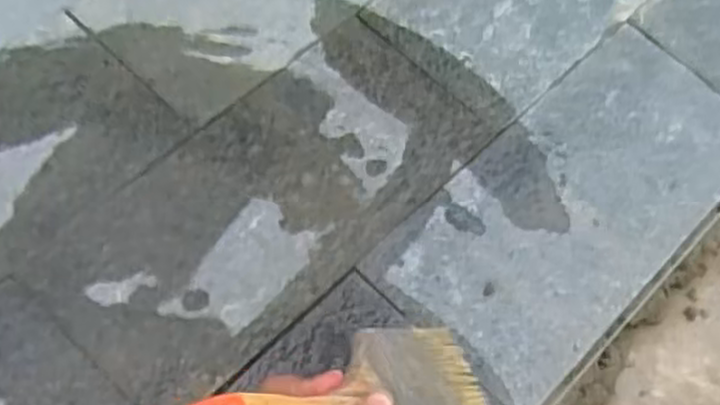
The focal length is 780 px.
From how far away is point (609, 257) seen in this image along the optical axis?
1.716ft

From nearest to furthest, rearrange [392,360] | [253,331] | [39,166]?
[392,360] < [253,331] < [39,166]

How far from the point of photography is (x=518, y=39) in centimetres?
60.6

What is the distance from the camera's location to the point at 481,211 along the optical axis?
1.769 feet

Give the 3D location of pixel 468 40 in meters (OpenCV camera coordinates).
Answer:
(0.085, -0.126, 0.605)

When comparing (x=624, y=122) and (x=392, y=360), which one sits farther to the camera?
(x=624, y=122)

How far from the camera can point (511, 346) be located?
0.497 m

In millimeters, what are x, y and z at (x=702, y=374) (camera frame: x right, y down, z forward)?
(251, 126, 542)

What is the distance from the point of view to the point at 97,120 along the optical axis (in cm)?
57.6

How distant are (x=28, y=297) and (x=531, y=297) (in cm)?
32.1

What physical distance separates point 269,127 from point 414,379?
0.741ft

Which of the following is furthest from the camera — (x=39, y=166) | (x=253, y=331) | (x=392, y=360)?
(x=39, y=166)

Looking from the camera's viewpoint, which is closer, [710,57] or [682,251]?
[682,251]

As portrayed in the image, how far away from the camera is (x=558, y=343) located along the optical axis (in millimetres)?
498

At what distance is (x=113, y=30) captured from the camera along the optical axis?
0.611 meters

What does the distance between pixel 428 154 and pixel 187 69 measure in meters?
0.188

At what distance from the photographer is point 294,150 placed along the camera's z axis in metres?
0.565

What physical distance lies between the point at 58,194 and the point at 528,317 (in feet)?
1.065

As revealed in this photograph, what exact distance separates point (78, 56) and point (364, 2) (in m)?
0.214

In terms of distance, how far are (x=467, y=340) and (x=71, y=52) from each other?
1.170ft

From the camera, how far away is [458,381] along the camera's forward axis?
1.510ft

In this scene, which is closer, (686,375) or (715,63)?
(686,375)

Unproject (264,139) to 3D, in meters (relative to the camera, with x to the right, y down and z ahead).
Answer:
(-0.066, -0.045, 0.569)
